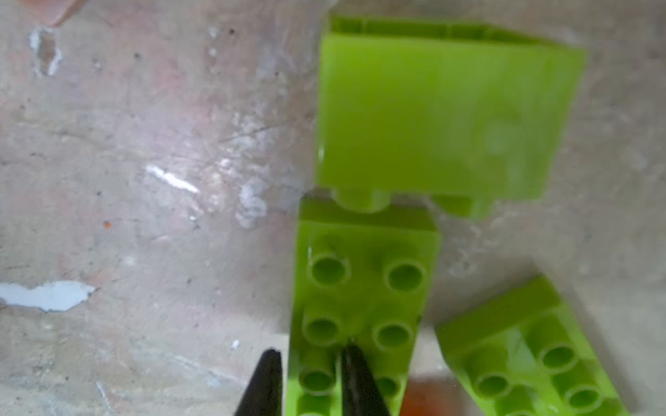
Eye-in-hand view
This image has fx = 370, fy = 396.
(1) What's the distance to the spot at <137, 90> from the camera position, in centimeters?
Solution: 7.5 centimeters
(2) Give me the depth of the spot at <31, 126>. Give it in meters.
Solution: 0.079 meters
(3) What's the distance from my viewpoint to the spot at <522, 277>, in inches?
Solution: 4.0 inches
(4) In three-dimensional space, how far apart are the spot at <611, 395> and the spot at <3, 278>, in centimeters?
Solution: 16.5 centimeters
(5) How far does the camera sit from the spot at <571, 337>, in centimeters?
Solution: 9.8 centimeters
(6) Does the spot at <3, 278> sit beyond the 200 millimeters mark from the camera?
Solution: no
